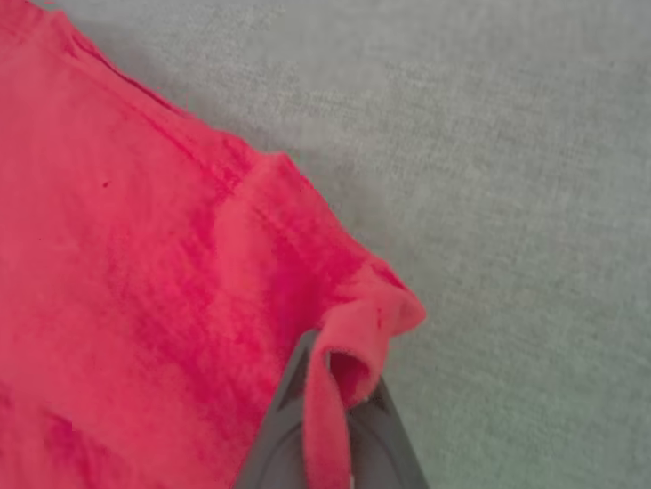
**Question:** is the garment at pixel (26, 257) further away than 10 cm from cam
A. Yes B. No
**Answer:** A.

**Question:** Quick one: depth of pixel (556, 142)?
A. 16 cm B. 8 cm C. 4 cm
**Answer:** A.

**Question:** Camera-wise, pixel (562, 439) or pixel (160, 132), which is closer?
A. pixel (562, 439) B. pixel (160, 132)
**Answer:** A.

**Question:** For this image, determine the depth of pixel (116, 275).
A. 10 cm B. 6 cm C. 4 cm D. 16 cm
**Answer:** D.

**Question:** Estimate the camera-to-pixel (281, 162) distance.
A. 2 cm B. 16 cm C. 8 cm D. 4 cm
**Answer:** B.

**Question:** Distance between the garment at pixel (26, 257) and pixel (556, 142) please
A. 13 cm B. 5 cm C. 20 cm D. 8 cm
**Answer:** C.

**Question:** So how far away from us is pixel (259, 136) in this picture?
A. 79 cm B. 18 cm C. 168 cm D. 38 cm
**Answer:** B.

